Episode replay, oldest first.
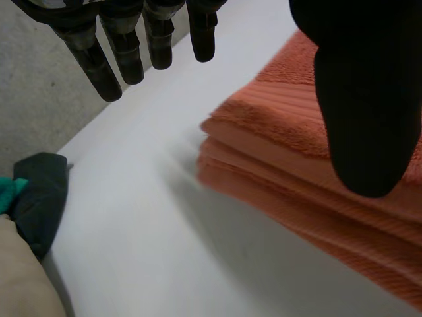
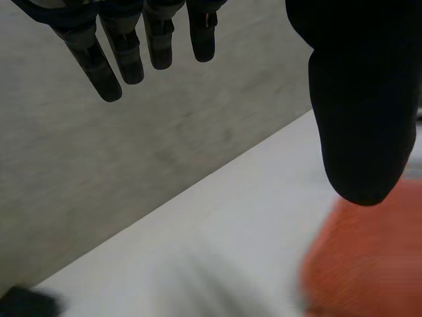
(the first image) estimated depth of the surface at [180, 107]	0.330 m
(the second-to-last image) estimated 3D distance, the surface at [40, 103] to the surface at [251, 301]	0.553 m
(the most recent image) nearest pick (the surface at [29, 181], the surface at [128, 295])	the surface at [128, 295]
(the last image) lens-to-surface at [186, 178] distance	0.668 m
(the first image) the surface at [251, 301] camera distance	0.133 m
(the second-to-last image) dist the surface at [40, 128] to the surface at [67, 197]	0.268 m
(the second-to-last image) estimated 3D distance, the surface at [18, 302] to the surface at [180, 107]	0.245 m
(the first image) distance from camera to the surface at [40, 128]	0.524 m
